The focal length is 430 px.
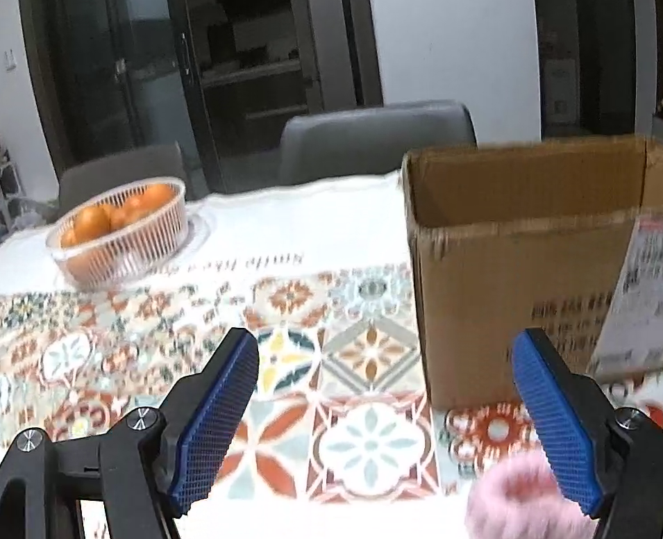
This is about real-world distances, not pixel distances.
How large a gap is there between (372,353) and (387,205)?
0.994ft

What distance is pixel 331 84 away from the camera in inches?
60.89

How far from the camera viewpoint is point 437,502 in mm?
234

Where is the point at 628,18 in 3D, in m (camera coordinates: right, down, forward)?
(1.892, -1.597, 1.904)

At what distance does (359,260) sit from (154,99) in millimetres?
1521

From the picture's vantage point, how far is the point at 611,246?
0.20m

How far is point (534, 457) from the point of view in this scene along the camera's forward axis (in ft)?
0.63

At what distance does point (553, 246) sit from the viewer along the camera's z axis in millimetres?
208

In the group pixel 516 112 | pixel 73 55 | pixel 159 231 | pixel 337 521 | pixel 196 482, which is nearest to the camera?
pixel 196 482

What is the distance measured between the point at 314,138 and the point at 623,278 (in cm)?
63.9

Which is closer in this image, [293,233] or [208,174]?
[293,233]

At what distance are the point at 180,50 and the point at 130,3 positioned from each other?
1.123ft

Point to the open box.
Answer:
[564, 265]

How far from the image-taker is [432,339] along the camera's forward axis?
253 mm

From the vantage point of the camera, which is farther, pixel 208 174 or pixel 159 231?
pixel 208 174

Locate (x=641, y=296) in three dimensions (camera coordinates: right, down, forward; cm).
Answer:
(19.3, 2.2, 21.8)

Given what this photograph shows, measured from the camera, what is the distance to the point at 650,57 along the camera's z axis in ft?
5.86

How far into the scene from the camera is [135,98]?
63.09 inches
